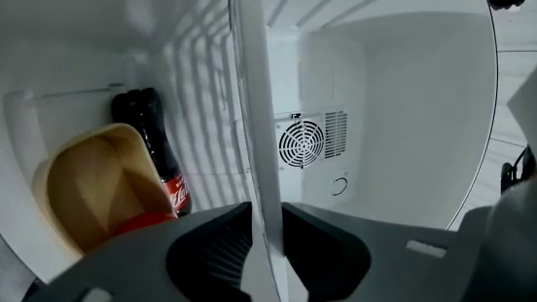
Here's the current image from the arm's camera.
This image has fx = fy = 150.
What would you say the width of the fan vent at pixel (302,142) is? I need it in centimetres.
It measures about 8.0 centimetres.
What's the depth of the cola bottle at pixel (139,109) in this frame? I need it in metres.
Its depth is about 0.135 metres.
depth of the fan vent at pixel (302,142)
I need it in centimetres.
Looks like 23.7 centimetres.
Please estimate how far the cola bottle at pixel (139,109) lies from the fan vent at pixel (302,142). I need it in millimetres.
Best guess: 230 millimetres.
